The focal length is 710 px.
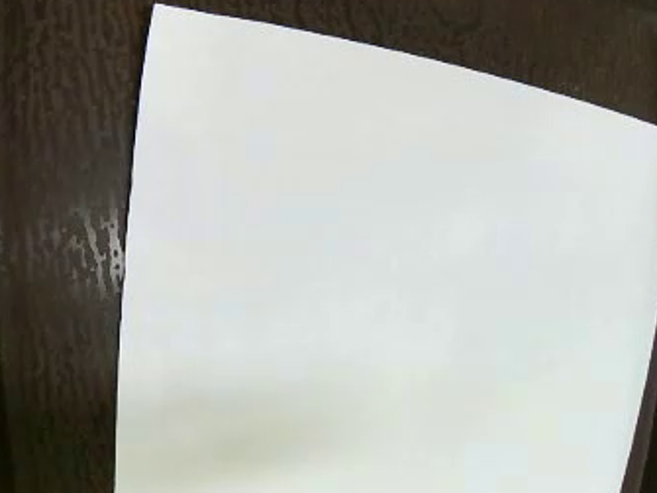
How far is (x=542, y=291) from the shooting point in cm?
23.8

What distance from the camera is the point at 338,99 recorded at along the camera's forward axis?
0.193m

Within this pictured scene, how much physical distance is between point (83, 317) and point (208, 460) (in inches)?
2.10

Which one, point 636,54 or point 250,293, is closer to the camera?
point 250,293

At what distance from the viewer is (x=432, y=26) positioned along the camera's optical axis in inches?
8.10

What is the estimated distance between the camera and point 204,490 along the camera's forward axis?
18.8 centimetres

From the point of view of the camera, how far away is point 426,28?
205 mm

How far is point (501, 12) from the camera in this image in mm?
217

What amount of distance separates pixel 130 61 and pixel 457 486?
171mm

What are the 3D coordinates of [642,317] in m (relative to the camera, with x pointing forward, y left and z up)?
(0.267, -0.127, -0.026)

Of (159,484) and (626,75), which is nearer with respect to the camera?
(159,484)

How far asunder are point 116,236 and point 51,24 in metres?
0.056

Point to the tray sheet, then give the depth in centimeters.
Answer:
[387, 399], 21.3 centimeters

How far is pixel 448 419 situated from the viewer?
22.5 cm

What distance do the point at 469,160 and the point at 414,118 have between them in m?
0.024

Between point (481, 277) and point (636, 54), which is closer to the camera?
point (481, 277)

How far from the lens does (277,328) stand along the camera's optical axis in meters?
0.193

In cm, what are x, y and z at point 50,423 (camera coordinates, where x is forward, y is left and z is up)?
(17.0, 7.2, -4.5)
